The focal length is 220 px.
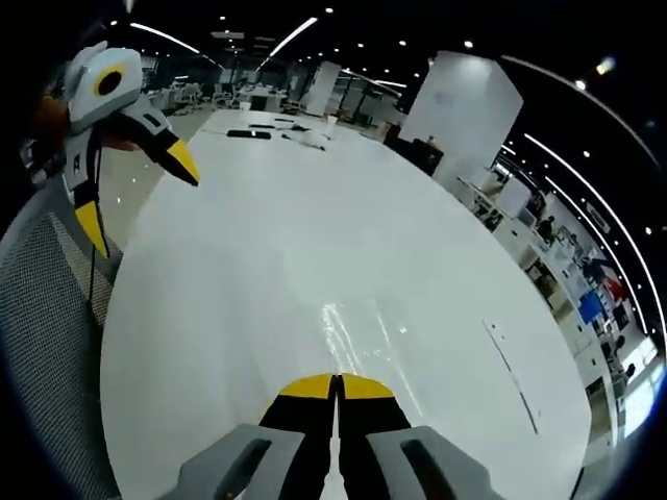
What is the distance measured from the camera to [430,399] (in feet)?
0.690

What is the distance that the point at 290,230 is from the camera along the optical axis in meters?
0.342

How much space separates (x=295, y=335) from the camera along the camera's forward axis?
223 millimetres

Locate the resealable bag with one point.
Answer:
(365, 333)

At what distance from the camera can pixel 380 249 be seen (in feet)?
1.285

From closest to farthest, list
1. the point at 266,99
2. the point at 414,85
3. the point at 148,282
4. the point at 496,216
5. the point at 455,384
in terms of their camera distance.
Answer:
1. the point at 148,282
2. the point at 455,384
3. the point at 414,85
4. the point at 496,216
5. the point at 266,99

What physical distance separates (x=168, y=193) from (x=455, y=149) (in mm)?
2672

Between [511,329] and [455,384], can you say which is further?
[511,329]

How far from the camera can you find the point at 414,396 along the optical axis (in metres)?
0.210

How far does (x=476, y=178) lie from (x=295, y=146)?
215.5 cm

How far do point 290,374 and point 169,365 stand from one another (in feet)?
0.397

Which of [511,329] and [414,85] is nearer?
[511,329]

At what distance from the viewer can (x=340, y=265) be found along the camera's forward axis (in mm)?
325

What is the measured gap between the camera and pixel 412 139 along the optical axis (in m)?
2.406

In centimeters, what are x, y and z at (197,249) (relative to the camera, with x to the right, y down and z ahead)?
(-18.3, -2.1, 25.2)

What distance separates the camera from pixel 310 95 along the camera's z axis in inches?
177.45

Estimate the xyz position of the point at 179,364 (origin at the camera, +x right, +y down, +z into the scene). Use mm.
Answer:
(-145, 93, 153)

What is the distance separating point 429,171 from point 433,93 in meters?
1.238
